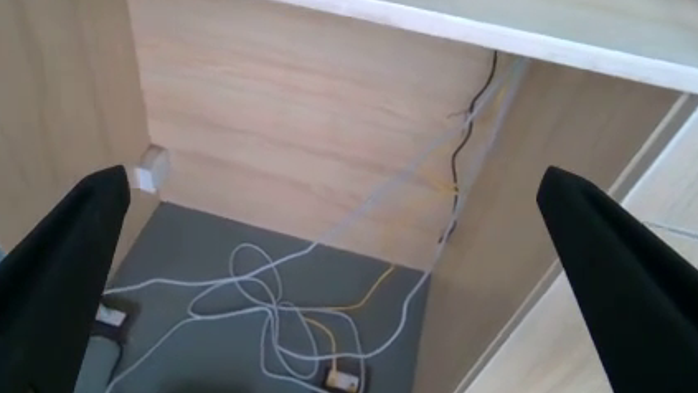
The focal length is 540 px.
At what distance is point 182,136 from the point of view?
48.34 inches

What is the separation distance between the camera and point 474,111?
1.02 meters

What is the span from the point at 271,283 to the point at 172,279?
0.799ft

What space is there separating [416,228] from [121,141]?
2.283 ft

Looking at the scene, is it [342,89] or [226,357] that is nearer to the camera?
[342,89]

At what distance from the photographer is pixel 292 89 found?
1.09 meters

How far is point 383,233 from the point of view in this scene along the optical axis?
4.411 feet

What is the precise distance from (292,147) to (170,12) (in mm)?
376

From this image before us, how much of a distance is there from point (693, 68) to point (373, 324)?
3.263ft

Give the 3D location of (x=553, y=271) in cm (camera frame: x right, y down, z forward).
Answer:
(21.6, 8.0, 60.1)

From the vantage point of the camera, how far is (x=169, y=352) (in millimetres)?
1209

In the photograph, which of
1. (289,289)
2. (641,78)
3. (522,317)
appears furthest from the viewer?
(289,289)

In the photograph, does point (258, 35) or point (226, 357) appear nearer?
point (258, 35)

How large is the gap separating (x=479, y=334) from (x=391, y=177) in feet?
1.56

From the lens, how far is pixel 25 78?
0.80m

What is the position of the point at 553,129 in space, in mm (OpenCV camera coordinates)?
(257, -84, 719)

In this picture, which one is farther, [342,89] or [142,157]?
[142,157]

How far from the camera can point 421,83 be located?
1020 mm

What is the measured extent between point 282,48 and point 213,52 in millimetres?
143

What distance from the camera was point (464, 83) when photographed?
3.281 feet

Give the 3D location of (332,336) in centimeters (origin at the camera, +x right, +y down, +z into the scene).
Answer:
(-4.1, 32.5, 126.8)

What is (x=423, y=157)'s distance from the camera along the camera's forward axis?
114.7cm

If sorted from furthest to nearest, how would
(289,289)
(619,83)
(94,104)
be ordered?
(289,289) → (94,104) → (619,83)
